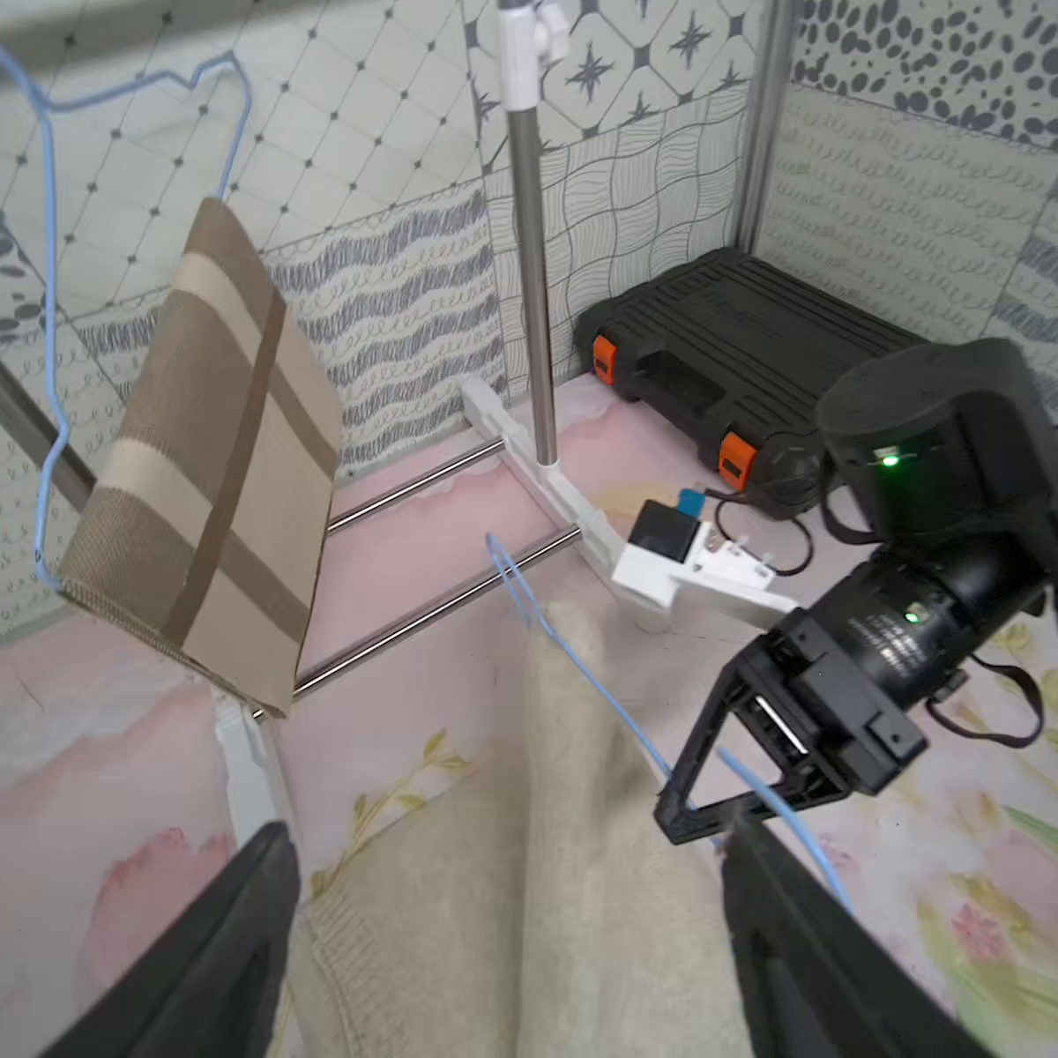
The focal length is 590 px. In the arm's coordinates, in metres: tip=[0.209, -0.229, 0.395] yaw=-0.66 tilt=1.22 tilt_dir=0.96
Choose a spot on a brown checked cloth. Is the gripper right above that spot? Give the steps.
Brown checked cloth: at (196, 548)
Where the gripper would land: (581, 1027)
Error right in the picture ≈ -0.219 m
Error up in the picture ≈ 0.211 m
Picture right, in the arm's axes = (cos(yaw), sin(yaw)) = (cos(-0.66), sin(-0.66)) = (0.790, -0.613)
Picture up, in the arm's axes = (-sin(yaw), cos(yaw)) = (0.613, 0.790)
Move = error right * picture right + error up * picture up = -0.219 * (0.790, -0.613) + 0.211 * (0.613, 0.790) = (-0.044, 0.301) m
Target = tip + move = (0.209, -0.229) + (-0.044, 0.301) = (0.165, 0.072) m
Length of the move = sqrt((-0.044)^2 + 0.301^2) = 0.304 m
Lined up (within 0.02 m)? 0.304 >= 0.02, so no
